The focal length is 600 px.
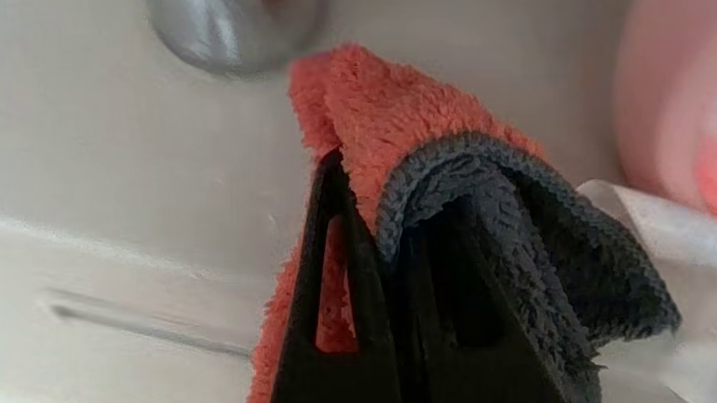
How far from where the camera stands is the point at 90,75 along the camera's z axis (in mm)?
155

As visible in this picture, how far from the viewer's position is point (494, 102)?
0.162m

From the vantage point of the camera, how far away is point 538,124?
0.160 metres

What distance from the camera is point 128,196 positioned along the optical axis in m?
0.144

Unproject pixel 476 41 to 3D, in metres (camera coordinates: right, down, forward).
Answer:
(0.033, -0.045, 0.169)

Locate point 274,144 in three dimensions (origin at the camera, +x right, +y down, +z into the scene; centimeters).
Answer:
(-2.2, -1.5, 15.3)

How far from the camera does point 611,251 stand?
115 mm

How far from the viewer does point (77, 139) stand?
148mm

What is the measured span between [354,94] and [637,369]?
0.299ft

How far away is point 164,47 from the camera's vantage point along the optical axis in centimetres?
16.0

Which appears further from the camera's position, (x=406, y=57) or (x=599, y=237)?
(x=406, y=57)

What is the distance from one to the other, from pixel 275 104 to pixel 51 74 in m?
0.060

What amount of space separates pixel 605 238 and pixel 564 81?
6.6 centimetres

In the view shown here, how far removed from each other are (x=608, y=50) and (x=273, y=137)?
97mm

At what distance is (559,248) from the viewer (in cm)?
11.5

